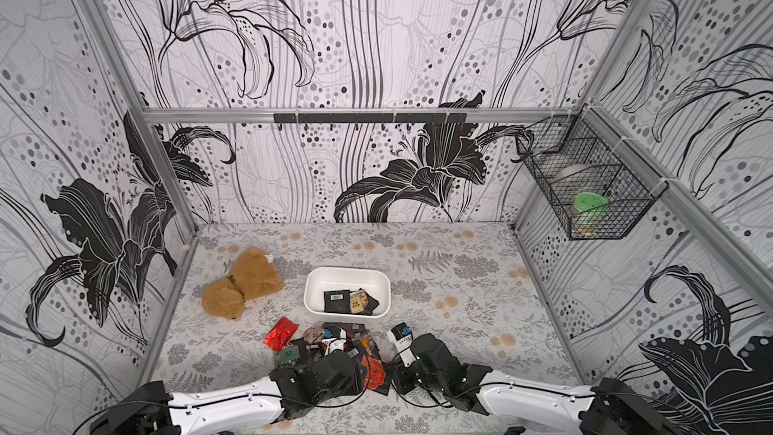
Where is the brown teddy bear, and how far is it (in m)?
(254, 274), 0.971 m
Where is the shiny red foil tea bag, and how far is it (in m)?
(279, 336), 0.943 m
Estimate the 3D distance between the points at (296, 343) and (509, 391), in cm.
55.3
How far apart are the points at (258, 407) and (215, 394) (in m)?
0.069
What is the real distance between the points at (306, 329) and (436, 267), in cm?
47.0
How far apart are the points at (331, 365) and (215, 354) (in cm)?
46.9
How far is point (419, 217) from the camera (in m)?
1.254
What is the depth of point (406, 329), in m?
0.773
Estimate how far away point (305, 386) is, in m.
0.635
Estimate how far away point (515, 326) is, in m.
0.980
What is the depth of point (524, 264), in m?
1.130
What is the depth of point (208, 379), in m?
0.891
